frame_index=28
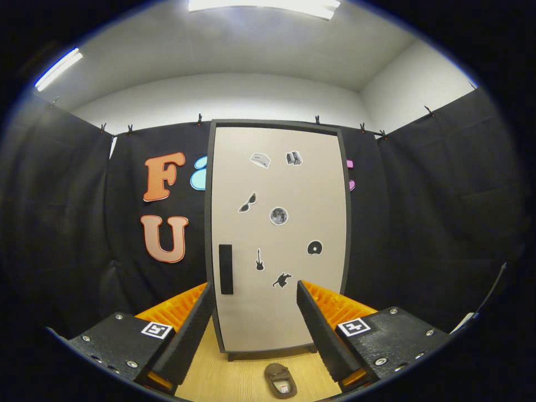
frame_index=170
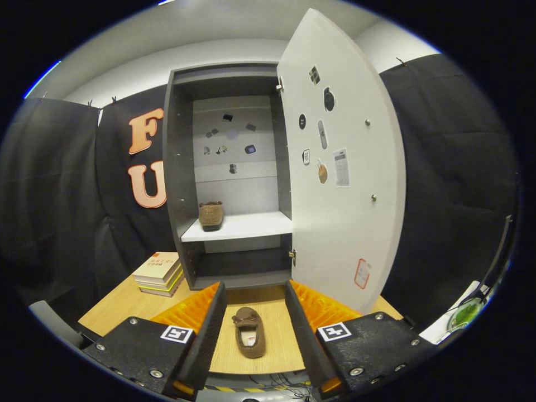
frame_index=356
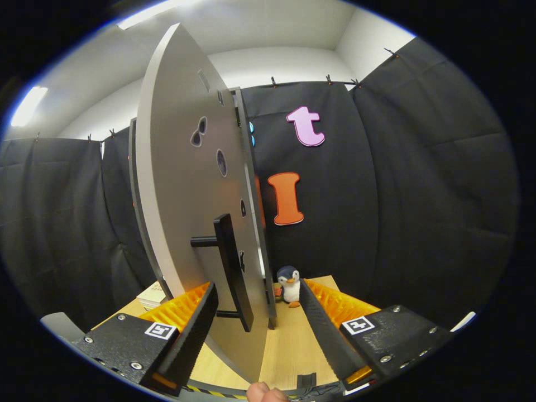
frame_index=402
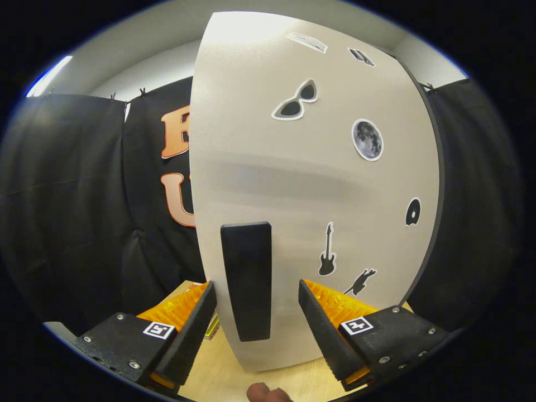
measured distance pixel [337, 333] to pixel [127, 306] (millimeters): 1229
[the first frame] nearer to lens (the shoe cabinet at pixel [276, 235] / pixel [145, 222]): shoe cabinet at pixel [276, 235]
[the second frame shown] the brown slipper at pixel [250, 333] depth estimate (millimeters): 368
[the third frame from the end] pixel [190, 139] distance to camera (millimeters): 655
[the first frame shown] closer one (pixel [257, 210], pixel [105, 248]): pixel [257, 210]
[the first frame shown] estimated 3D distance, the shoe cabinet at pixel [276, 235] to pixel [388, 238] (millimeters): 943
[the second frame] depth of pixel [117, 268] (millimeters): 809
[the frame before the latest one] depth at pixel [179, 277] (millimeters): 114
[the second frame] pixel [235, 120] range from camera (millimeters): 710
